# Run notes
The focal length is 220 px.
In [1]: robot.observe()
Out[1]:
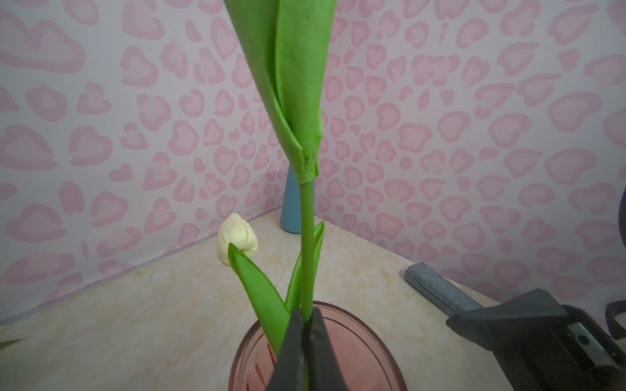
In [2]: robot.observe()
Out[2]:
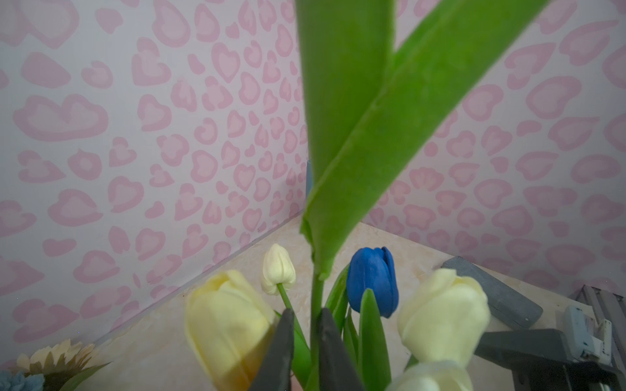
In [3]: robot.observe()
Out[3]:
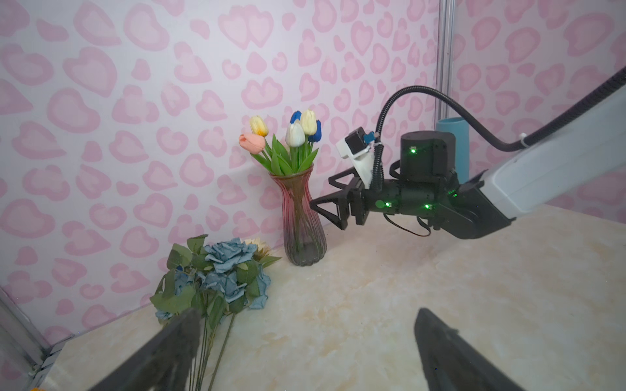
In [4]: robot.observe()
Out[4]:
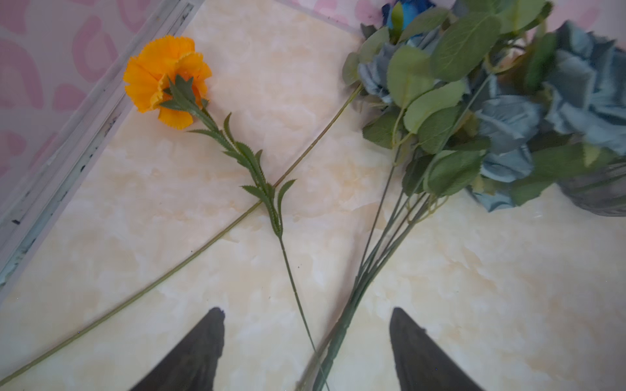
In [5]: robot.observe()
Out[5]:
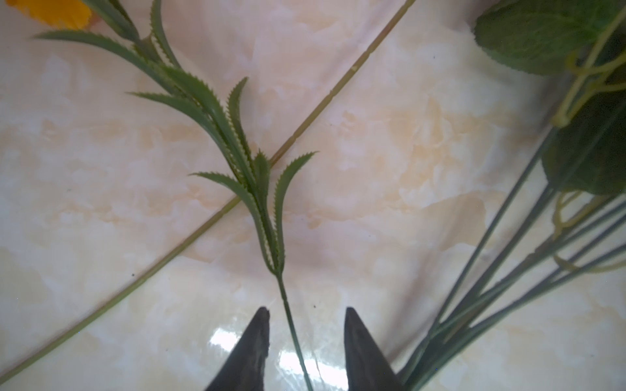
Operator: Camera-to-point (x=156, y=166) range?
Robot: roughly 11.0cm
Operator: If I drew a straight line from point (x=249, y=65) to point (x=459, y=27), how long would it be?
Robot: roughly 10.9cm
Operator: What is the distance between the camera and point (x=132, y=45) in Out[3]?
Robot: roughly 40.9cm
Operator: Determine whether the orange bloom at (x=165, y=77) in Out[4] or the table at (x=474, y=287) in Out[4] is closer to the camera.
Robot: the orange bloom
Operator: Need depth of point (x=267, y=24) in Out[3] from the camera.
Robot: roughly 49.4cm
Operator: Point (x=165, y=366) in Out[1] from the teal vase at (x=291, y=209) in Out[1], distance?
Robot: roughly 41.3cm
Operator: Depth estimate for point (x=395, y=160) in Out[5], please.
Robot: roughly 11.4cm
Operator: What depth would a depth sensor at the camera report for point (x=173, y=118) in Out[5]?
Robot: roughly 10.9cm
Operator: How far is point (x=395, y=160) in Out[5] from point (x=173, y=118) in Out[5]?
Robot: roughly 11.4cm
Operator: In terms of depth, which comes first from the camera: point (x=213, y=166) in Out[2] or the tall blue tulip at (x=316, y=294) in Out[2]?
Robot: the tall blue tulip at (x=316, y=294) in Out[2]
